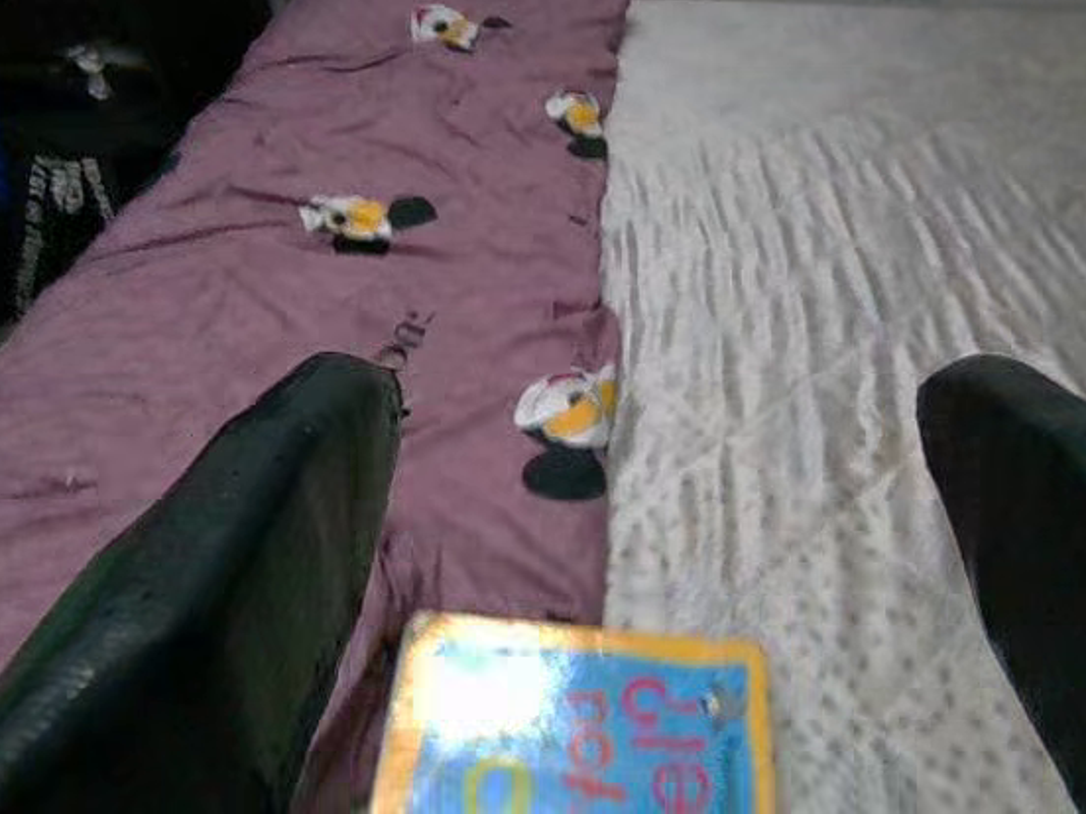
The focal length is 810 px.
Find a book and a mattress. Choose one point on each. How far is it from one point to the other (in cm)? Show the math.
Book: pixel (516, 716), depth ≈ 38.8 cm
Mattress: pixel (862, 195), depth ≈ 82.5 cm
Gap in the image plane ≈ 45.0 cm
Depth gap = 82.5 − 38.8 = 43.7 cm
Straight-line distance = √(gap in the image plane² + depth gap²) = √(45.0² + 43.7²) = 62.7 cm
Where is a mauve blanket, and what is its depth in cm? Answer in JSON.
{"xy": [205, 291], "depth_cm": 68.4}
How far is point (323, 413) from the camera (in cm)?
7.8
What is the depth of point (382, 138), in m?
0.87
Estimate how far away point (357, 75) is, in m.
0.99
